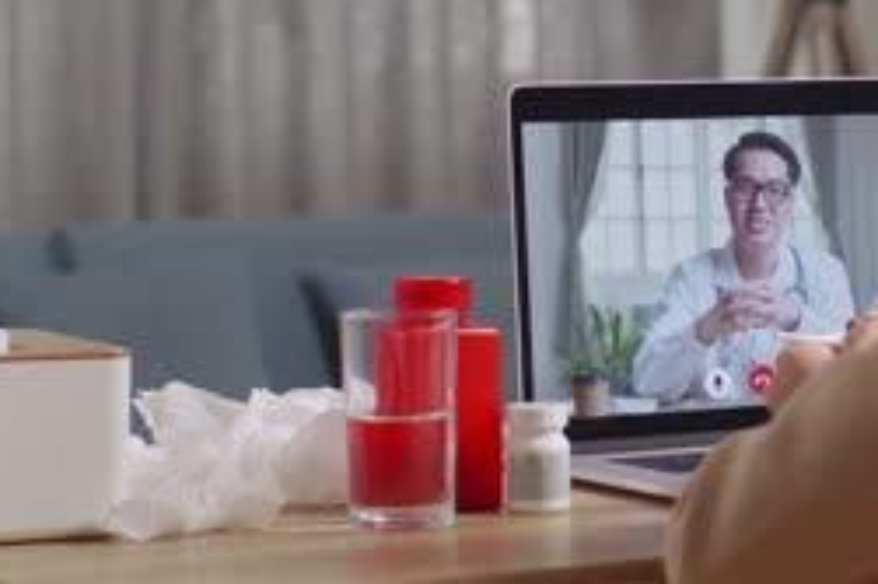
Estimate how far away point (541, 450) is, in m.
2.61
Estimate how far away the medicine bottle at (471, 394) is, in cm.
262.9
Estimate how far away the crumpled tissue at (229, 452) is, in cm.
262.1
